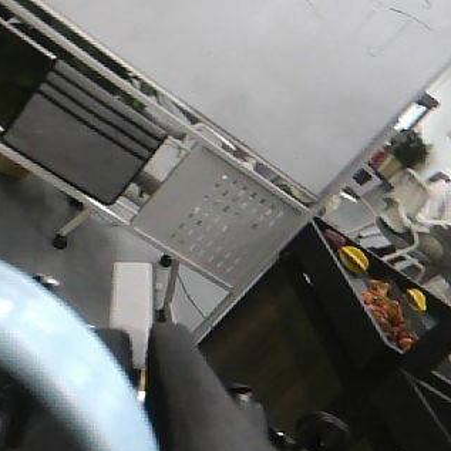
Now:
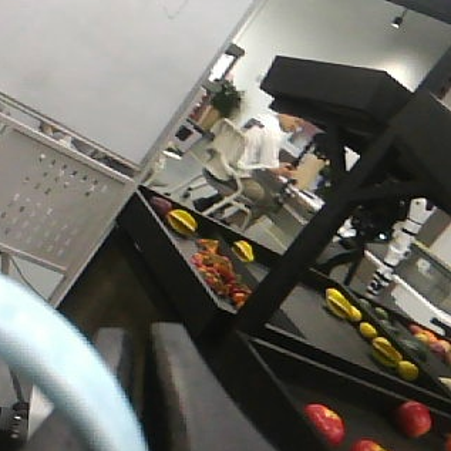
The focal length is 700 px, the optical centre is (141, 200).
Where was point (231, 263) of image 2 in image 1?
[401, 308]
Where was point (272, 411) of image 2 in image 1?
out of view
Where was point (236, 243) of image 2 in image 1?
[409, 291]
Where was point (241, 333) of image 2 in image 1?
[406, 373]
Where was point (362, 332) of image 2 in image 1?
out of view
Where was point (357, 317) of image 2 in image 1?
out of view
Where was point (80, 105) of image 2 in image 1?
[269, 131]
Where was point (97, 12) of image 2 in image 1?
[299, 44]
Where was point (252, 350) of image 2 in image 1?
[417, 391]
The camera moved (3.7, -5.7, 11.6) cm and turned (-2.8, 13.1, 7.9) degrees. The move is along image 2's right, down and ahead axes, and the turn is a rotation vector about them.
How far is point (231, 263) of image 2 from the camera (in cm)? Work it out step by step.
Same point in image 1: (401, 308)
Lens distortion: small
Without the rotation = (401, 308) rotated by (2.8, -13.1, -7.9) degrees = (239, 244)
Disparity in y = 244 - 263 = -19 px
Pixels from centre = 244 - 200 = 44 px
Depth = (focal length * move down - pixels from centre * move ahead) / disparity = (700 * (-5.7) - 44 * 11.6) / (-19) = (-3990 - 510.4) / (-19) = -4500.4 / (-19) = 236.9 cm
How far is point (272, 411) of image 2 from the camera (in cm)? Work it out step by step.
Same point in image 1: out of view, so can't triangulate
Depth by eye ≈ 150.0 cm
